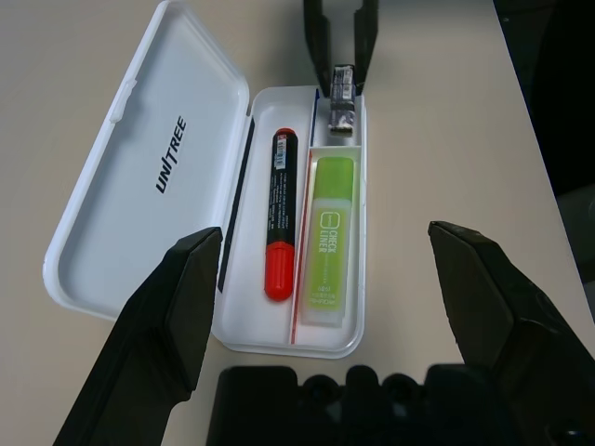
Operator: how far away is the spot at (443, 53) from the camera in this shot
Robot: approximately 12.0 inches
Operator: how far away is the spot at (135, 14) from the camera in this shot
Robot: approximately 15.7 inches
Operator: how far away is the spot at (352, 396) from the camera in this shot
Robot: approximately 2.4 inches
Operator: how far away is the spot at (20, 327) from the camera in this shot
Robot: approximately 9.1 inches
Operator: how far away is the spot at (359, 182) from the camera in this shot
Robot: approximately 9.6 inches
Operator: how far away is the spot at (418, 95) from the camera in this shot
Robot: approximately 11.2 inches
